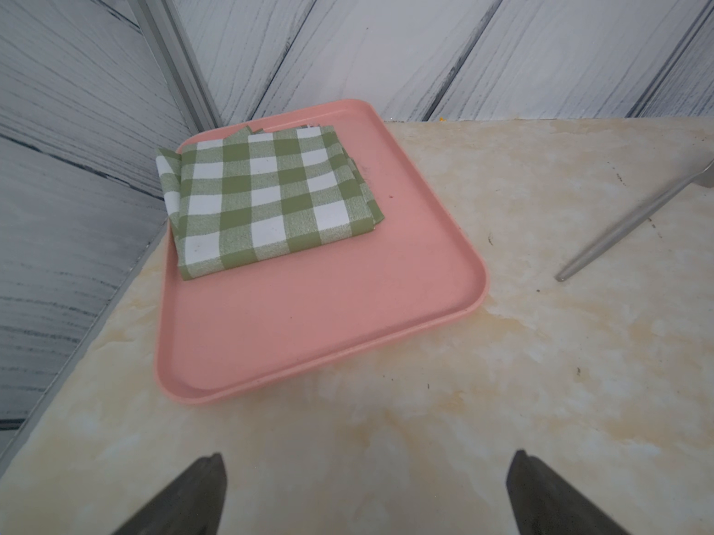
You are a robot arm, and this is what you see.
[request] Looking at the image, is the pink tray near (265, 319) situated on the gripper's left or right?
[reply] left
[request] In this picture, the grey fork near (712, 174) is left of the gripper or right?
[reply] right
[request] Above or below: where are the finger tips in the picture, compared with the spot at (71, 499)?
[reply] above
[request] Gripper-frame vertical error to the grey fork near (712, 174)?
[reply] 2.1 in up
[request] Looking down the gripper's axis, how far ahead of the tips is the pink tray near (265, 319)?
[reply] around 4.4 in
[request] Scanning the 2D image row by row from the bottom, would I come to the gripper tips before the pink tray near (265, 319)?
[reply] yes
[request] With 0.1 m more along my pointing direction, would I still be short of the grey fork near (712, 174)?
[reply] yes
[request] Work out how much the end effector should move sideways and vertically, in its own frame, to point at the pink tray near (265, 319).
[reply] 2.3 in to the left / 0.9 in down
